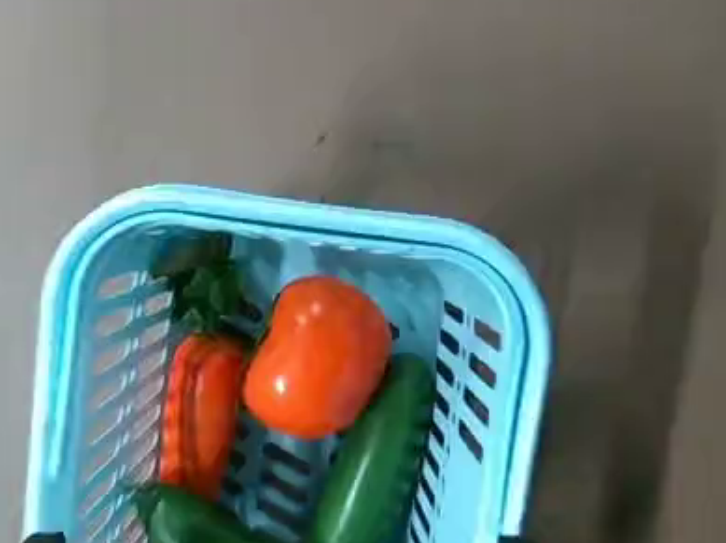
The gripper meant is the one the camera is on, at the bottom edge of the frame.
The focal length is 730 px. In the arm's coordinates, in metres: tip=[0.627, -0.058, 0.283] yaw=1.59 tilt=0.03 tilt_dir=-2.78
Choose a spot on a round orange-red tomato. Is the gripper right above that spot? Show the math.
Round orange-red tomato: at (316, 359)
Spot straight below the gripper: (314, 361)
Offset right in the picture ≈ 0.001 m
Offset up in the picture ≈ 0.001 m
Picture right, in the arm's axes = (cos(yaw), sin(yaw)) = (cos(1.59), sin(1.59)) = (-0.019, 1.000)
Picture up, in the arm's axes = (-sin(yaw), cos(yaw)) = (-1.000, -0.019)
Move = offset right * picture right + offset up * picture up = 0.001 * (-0.019, 1.000) + 0.001 * (-1.000, -0.019) = (-0.001, 0.001) m
Target = tip + move = (0.627, -0.058) + (-0.001, 0.001) = (0.626, -0.057) m
Length of the move = sqrt((-0.001)^2 + 0.001^2) = 0.001 m
Lined up (within 0.02 m)? 0.001 < 0.02, so yes
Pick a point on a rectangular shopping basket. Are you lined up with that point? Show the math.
Rectangular shopping basket: at (286, 211)
Spot straight below the gripper: (314, 361)
Offset right in the picture ≈ -0.009 m
Offset up in the picture ≈ 0.072 m
Picture right, in the arm's axes = (cos(yaw), sin(yaw)) = (cos(1.59), sin(1.59)) = (-0.019, 1.000)
Picture up, in the arm's axes = (-sin(yaw), cos(yaw)) = (-1.000, -0.019)
Move = offset right * picture right + offset up * picture up = -0.009 * (-0.019, 1.000) + 0.072 * (-1.000, -0.019) = (-0.072, -0.010) m
Target = tip + move = (0.627, -0.058) + (-0.072, -0.010) = (0.555, -0.068) m
Length of the move = sqrt((-0.072)^2 + (-0.010)^2) = 0.073 m
Lined up (within 0.02 m)? 0.073 >= 0.02, so no
